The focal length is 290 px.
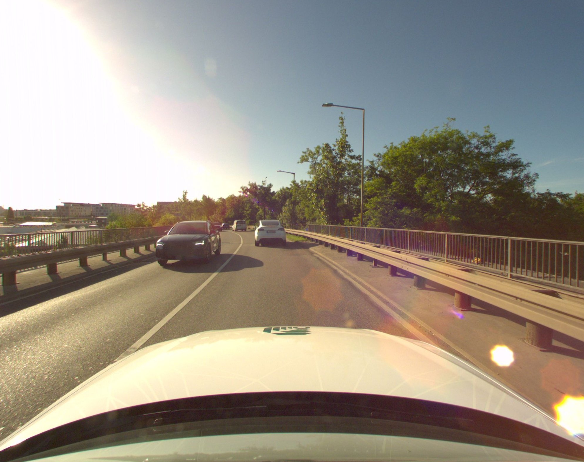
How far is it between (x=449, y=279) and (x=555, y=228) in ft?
55.9

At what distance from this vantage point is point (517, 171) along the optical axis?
20.7 metres

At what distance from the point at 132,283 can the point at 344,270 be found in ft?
18.4

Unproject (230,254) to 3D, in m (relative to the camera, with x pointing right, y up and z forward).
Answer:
(-2.82, -1.06, 12.99)

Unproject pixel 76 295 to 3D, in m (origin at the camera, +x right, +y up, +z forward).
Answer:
(-4.67, -1.37, 6.11)

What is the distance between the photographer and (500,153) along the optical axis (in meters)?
19.6

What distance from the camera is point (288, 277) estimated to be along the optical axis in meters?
7.48

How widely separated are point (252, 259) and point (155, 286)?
4.64m

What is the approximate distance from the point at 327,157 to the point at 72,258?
21152 millimetres

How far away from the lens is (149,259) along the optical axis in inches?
474

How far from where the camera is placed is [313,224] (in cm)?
2975

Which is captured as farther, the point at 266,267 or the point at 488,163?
the point at 488,163

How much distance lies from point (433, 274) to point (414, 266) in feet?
2.32

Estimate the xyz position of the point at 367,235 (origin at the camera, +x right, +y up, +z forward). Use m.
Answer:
(4.33, -0.22, 16.76)

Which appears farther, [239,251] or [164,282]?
[239,251]

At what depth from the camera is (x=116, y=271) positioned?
8.97m

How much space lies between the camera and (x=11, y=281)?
6.60 meters

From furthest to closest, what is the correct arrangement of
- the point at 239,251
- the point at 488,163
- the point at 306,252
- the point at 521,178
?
the point at 521,178 > the point at 488,163 > the point at 239,251 > the point at 306,252

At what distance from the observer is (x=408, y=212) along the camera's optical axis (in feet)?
62.9

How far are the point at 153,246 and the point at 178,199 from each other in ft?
198

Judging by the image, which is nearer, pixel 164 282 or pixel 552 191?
pixel 164 282

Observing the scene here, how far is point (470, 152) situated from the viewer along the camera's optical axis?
20.4 meters

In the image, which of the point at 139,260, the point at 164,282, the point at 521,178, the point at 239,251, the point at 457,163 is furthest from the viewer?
the point at 521,178
